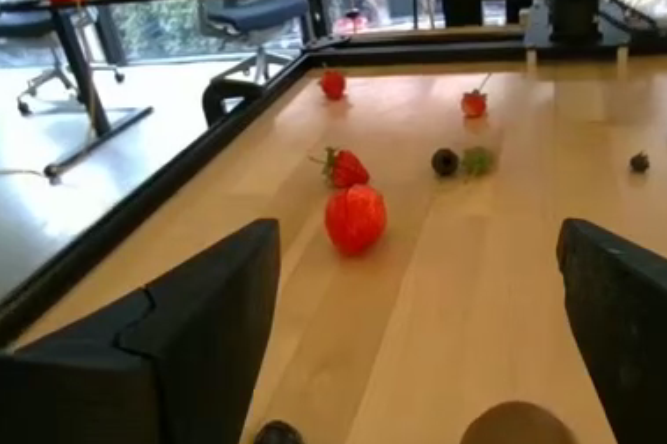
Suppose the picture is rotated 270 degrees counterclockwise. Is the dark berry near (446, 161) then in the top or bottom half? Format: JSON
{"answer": "bottom"}
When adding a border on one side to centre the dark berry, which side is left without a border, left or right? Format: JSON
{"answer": "left"}
